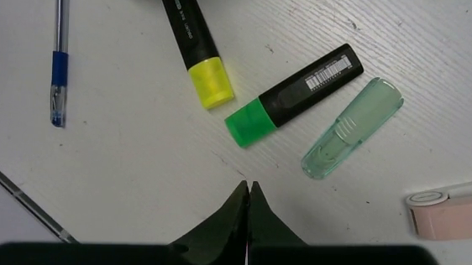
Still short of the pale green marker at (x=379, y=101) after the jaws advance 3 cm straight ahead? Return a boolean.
true
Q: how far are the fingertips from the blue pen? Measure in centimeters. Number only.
24.0
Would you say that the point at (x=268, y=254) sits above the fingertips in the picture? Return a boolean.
false
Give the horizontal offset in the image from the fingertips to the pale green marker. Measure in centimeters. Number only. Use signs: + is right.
8.3
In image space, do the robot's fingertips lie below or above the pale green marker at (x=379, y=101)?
below
